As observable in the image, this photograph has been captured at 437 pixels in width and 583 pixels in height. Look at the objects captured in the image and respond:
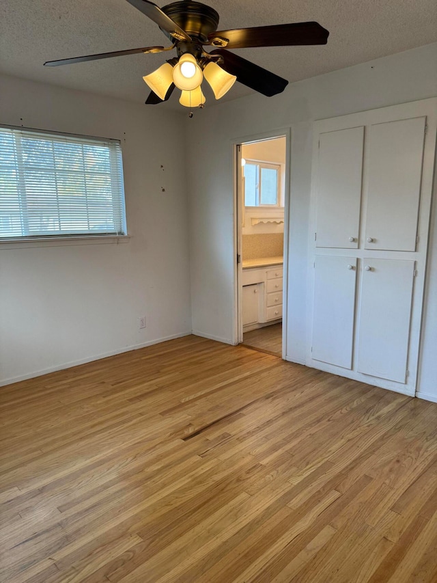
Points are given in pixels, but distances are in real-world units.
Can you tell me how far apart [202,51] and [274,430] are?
2.21 meters

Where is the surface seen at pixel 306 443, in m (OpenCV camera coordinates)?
(0.55, 0.95, 2.37)

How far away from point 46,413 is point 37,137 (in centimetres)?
232

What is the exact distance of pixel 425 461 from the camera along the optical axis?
2.19 m

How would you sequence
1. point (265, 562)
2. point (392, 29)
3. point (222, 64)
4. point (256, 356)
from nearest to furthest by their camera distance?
point (265, 562) < point (222, 64) < point (392, 29) < point (256, 356)

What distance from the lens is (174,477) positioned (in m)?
2.09

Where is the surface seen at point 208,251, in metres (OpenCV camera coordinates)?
(-0.11, -0.46, 4.40)

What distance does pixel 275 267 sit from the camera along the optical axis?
16.2ft

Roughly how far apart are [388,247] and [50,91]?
10.3 feet

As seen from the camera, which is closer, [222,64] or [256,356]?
[222,64]

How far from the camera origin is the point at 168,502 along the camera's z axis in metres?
1.91

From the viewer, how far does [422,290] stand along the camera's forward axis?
2.79 metres

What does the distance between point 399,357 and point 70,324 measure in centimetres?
294

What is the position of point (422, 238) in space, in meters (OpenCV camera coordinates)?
(1.47, -0.38, 2.75)

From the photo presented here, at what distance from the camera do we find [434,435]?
244cm

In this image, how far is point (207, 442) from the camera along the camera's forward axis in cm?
240

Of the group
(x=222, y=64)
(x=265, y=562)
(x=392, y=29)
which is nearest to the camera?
(x=265, y=562)

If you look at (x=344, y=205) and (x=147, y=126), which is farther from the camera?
(x=147, y=126)

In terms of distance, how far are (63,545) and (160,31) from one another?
2.84 meters

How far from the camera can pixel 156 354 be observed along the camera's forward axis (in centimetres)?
406

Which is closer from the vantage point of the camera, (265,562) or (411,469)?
(265,562)

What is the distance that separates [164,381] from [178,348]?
88cm

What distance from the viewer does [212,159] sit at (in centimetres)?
415
